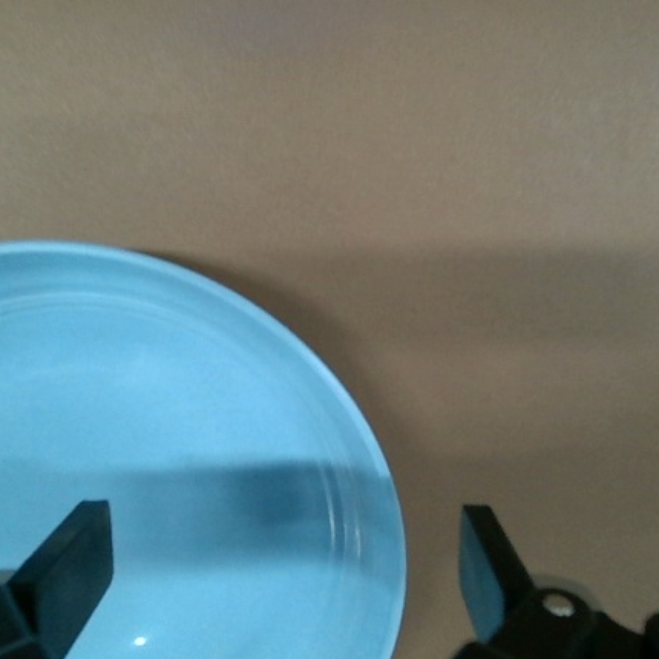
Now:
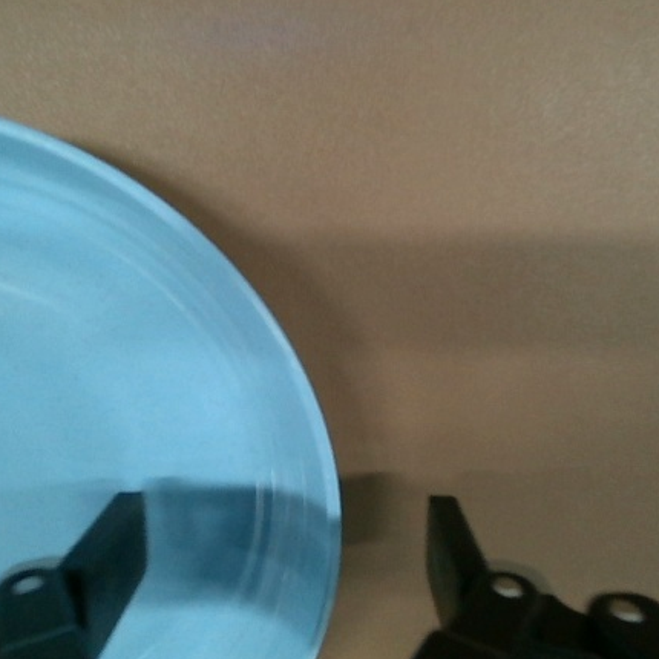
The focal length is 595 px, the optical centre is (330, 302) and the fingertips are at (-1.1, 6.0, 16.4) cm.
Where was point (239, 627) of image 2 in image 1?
[335, 583]
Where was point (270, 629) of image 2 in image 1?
[354, 583]
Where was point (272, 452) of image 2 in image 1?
[325, 439]
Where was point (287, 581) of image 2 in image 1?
[367, 542]
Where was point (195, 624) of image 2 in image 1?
[290, 582]
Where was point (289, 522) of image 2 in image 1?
[355, 493]
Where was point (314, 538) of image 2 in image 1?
[385, 509]
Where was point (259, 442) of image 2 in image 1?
[313, 432]
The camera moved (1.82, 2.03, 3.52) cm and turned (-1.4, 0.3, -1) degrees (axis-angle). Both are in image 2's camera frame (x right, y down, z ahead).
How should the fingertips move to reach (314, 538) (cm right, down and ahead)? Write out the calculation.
In image 1: (385, 509)
Lens distortion: small
Corrected for the turn = (385, 509) rotated by (1.4, -0.3, 1) degrees = (378, 494)
Shift in x = 378 - 314 = 64 px
Pixels from centre = 378 - 330 = 48 px
Depth = (focal length · move right - pixels from centre · move ahead) / shift = (595 · 1.82 - 48 · 3.52) / 64 = (1082.9 - 168.96) / 64 = 913.94 / 64 = 14.3 cm
Right of the camera = (x - centre x) · depth / focal length = (314 - 330) · 14.3 / 595 = -0.4 cm
Down from the camera = (y - centre y) · depth / focal length = (538 - 302) · 14.3 / 595 = 5.7 cm
Offset = (right, down, depth) - fingertips = (-0.4, 5.7, 14.3) - (-1.1, 6.0, 16.4) = (0.7, -0.3, -2.1) cm
Between the fingers? yes
